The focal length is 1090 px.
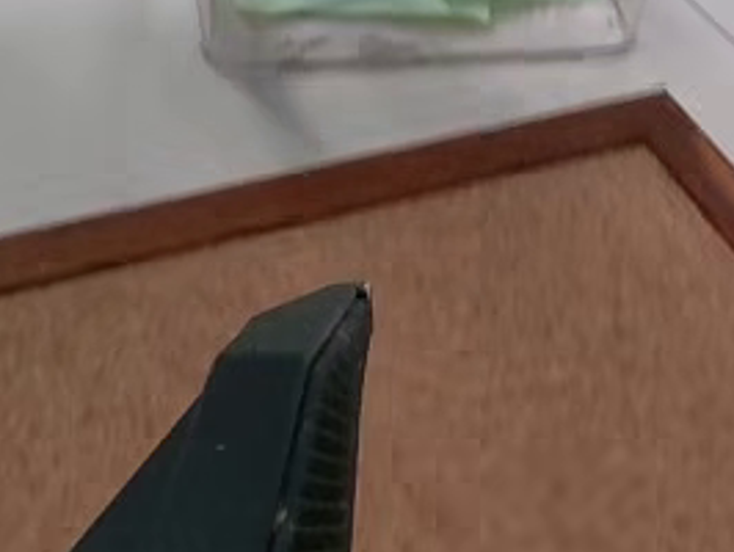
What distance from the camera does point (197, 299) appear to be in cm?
26.6

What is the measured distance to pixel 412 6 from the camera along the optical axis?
0.362 meters

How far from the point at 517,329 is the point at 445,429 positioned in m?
0.034

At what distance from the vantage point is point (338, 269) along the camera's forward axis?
0.272m

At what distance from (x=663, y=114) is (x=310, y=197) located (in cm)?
10.8

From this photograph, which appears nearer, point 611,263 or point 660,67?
point 611,263

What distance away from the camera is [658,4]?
1.222ft

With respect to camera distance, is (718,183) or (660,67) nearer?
(718,183)

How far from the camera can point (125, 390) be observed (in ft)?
0.809

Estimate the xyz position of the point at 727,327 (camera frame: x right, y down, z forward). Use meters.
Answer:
(0.087, 0.013, 0.257)

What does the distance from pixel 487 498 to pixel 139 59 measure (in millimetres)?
195

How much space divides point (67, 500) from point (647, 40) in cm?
23.8

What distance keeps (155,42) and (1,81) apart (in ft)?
0.160

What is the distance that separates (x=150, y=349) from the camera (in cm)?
25.5

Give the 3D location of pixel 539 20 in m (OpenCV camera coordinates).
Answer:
(0.059, -0.087, 0.364)

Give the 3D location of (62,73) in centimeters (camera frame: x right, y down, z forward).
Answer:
(-9.4, -6.3, 34.3)

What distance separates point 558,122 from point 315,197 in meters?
0.075

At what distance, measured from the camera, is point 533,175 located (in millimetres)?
295

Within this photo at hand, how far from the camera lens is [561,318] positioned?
25.8 cm

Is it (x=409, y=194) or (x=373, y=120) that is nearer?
(x=409, y=194)

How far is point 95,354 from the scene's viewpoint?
0.254m
